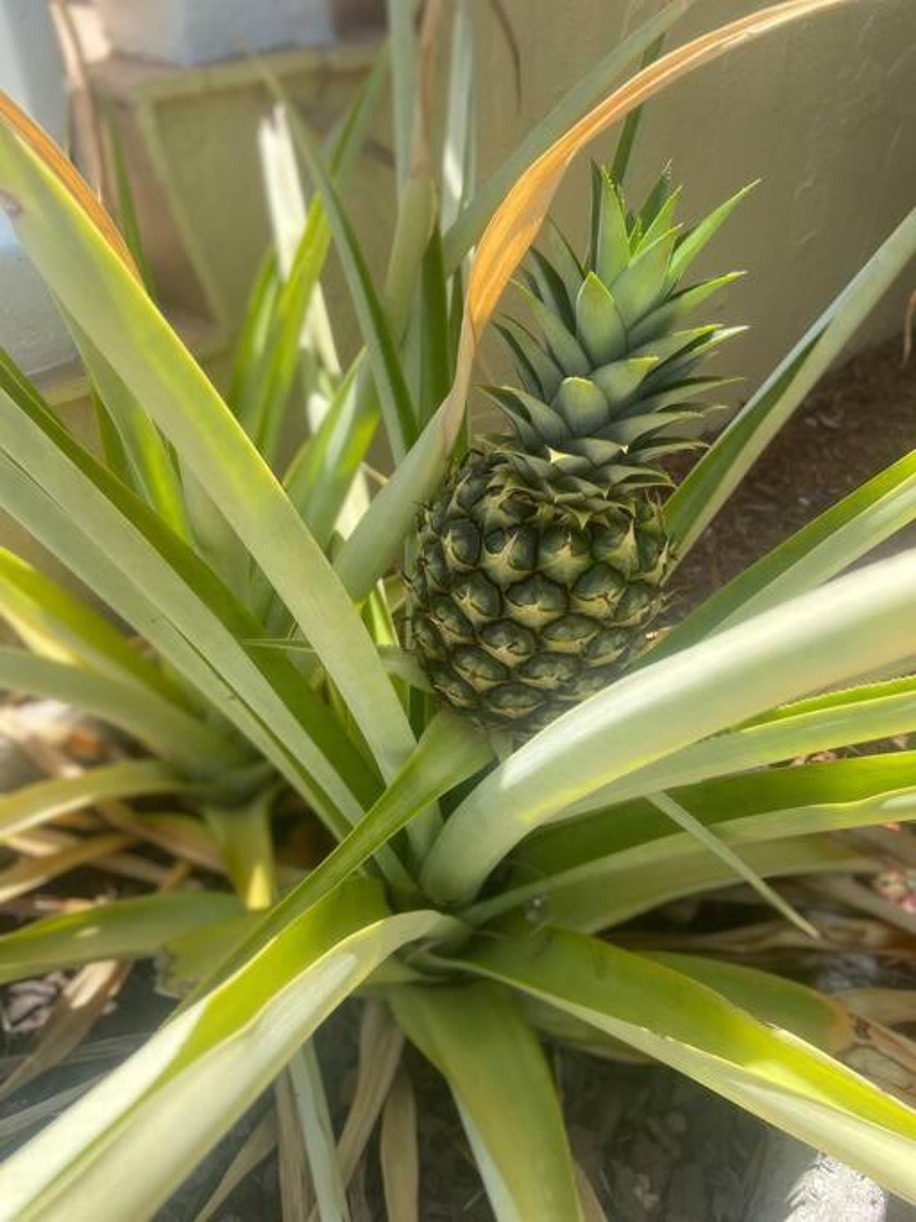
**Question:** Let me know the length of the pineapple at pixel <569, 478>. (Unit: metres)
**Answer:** 0.245 metres.

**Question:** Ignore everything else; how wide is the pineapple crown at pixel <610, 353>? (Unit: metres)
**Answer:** 0.094 metres.

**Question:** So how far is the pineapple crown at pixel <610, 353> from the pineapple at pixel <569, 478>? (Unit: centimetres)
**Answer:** 5.4 centimetres.

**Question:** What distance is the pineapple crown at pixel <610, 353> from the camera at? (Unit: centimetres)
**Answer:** 63.3 centimetres.

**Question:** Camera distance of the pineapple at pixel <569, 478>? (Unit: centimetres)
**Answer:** 63.7 centimetres.

